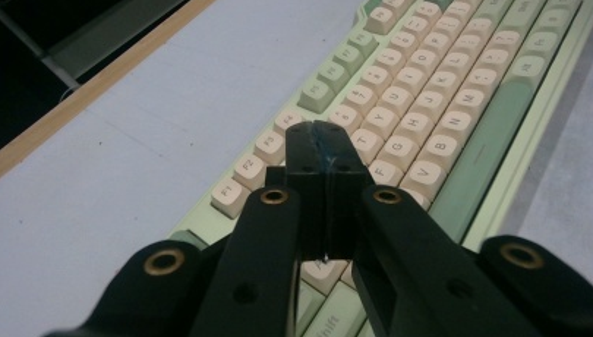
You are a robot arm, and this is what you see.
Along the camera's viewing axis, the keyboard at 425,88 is 7.7 inches out.
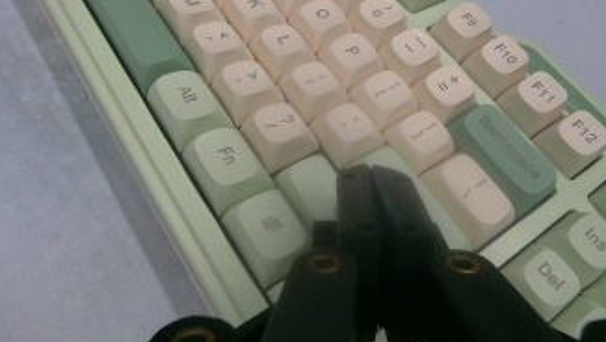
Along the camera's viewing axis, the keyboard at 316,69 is 5.2 inches out.
